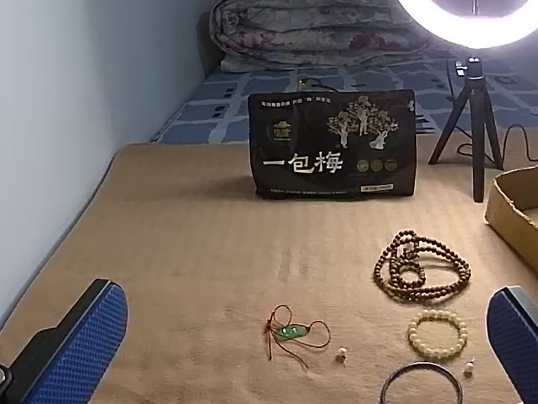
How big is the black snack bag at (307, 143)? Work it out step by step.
Actual size ~ 23.6 cm
Opposite edges: (249, 144), (416, 143)
Size in pixels = sqrt((416 - 249)**2 + (144 - 143)**2) = 167 px
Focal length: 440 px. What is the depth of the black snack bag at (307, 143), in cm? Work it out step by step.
Depth = focal length * actual size / size in pixels = 440 * 23.6 / 167 = 62.2 cm
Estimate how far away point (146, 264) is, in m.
0.505
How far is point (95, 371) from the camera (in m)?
0.087
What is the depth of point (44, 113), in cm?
54.0
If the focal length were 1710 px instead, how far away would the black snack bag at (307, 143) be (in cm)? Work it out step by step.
Depth = focal length * actual size / size in pixels = 1710 * 23.6 / 167 = 241.7 cm
